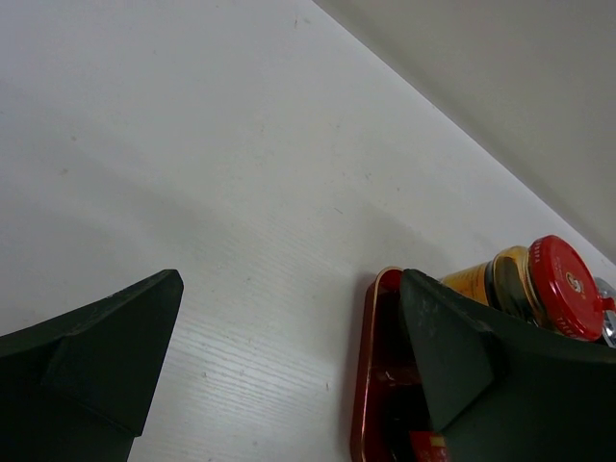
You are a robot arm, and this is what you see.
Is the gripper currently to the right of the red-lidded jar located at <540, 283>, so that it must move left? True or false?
False
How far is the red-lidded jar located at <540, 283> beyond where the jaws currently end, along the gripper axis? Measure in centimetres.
~3.2 cm
